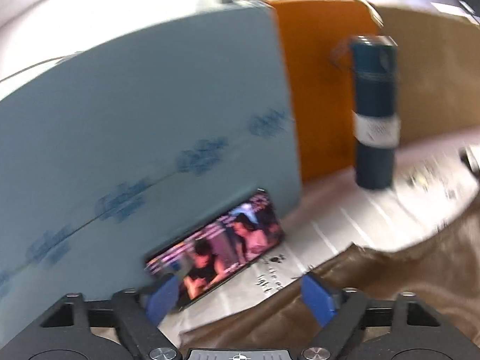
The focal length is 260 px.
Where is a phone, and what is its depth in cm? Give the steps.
Pixel: (231, 242)
Edges: (203, 225), (233, 275)
Apparent span = sqrt((233 - 203)**2 + (275 - 225)**2) = 58 px
Real span ~ 6.8 cm
Distance from the camera = focal length * real span / apparent span = 260 * 6.8 / 58 = 30.5 cm
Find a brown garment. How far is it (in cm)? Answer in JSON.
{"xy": [465, 270], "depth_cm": 18.7}
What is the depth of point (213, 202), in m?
0.289
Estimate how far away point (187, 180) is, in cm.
25.9
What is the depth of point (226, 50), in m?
0.218
